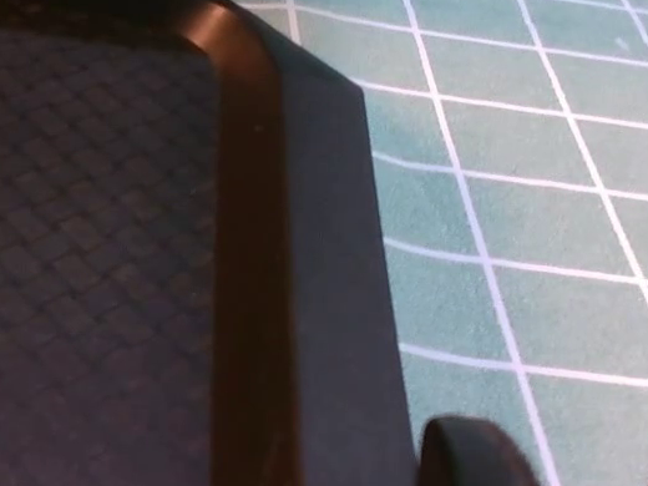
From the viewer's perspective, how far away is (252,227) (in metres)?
0.30

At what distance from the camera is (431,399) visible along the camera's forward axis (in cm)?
29.6

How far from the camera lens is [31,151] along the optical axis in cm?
31.0

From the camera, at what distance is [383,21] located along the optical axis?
0.42 m

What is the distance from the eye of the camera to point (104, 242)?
0.29 meters

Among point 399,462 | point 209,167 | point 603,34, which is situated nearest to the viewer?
point 399,462

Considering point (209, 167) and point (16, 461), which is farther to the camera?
point (209, 167)

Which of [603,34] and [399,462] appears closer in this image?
[399,462]

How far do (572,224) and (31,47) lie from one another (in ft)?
0.58

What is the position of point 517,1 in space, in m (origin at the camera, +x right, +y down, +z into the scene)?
(0.076, -0.095, 0.458)

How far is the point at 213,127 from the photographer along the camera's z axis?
0.34 meters

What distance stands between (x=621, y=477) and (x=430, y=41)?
18.5cm

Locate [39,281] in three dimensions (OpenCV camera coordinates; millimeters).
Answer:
(-71, 10, 278)

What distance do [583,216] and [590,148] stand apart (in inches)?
1.48

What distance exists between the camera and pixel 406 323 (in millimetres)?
314

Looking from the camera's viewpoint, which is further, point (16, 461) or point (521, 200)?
point (521, 200)

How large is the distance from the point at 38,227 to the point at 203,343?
5.5 cm

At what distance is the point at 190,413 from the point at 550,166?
17.2 cm

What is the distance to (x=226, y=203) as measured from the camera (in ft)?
1.03

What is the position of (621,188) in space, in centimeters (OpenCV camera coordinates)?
(9.6, -1.8, 38.6)

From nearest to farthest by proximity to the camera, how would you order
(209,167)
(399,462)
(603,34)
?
(399,462) < (209,167) < (603,34)

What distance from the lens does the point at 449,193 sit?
35.9 centimetres
